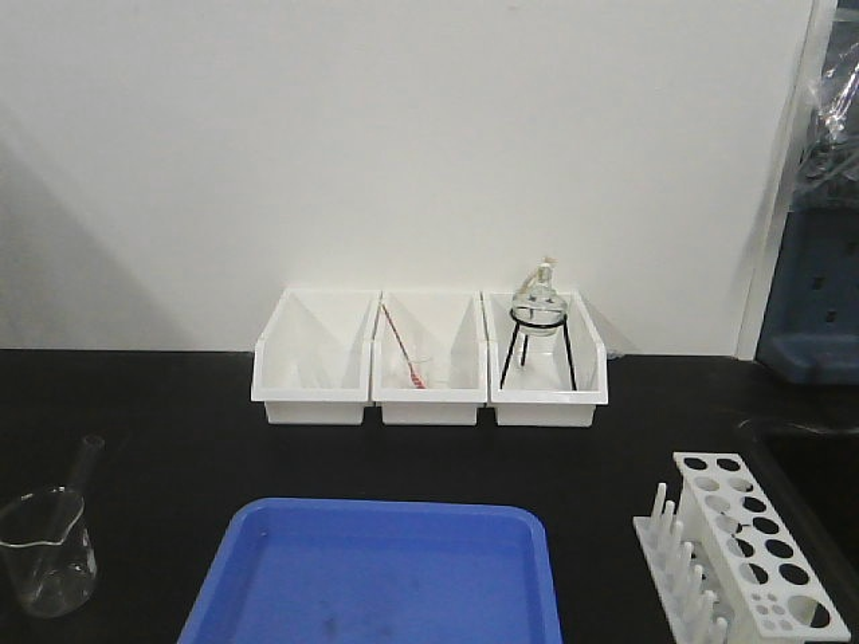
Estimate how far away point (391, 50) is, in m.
0.910
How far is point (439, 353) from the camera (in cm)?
108.3
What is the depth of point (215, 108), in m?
0.951
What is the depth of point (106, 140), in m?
0.969
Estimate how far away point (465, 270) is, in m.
1.041
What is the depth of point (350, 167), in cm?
97.8
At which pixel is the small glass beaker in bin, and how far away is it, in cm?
(419, 362), 104.4 cm
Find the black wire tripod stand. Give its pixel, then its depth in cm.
(517, 322), 104.7 cm
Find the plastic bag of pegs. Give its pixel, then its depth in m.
(827, 169), 0.875 m
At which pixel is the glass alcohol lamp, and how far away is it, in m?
(541, 314), 0.941 m
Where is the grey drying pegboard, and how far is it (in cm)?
(811, 332), 103.8 cm
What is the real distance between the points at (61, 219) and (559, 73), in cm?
77.7
